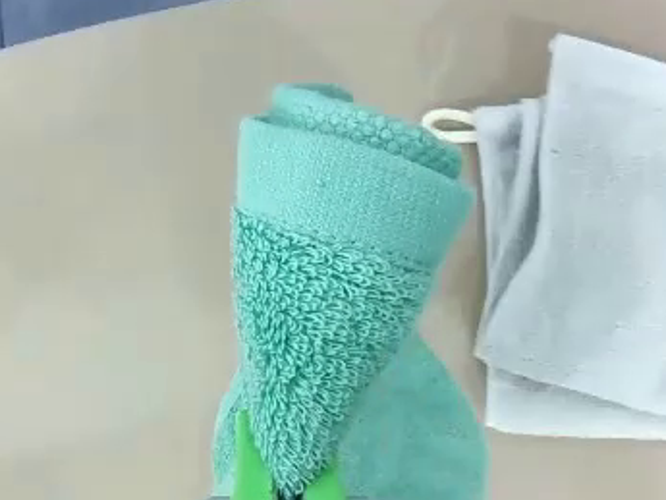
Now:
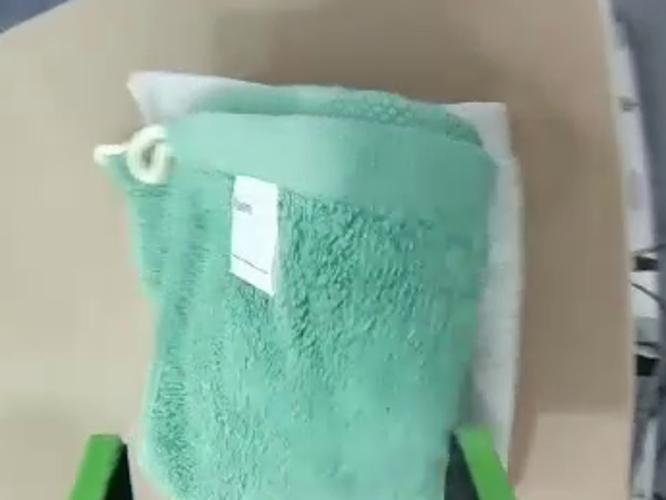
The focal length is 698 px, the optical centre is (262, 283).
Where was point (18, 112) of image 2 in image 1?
[274, 68]
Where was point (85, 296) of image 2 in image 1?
hidden
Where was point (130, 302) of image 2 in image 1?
hidden
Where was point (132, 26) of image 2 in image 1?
[465, 4]
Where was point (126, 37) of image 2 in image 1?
[456, 13]
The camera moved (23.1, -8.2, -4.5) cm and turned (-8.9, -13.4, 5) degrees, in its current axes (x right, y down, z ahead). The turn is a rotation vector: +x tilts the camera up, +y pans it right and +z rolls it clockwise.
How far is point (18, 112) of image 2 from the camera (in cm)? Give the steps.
Same point in image 1: (274, 68)
Lens distortion: too large to triangulate
Depth ≈ 40.1 cm
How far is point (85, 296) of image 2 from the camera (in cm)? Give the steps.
Same point in image 1: hidden, so can't triangulate
Depth ≈ 41.1 cm
